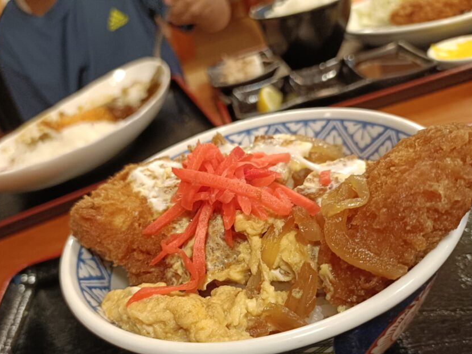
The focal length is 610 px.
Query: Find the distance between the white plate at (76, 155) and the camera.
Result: 0.478 m.
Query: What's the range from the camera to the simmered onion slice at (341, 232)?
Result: Its depth is about 0.260 m.
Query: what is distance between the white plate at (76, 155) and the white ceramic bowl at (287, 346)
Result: Straight line: 0.297 m.
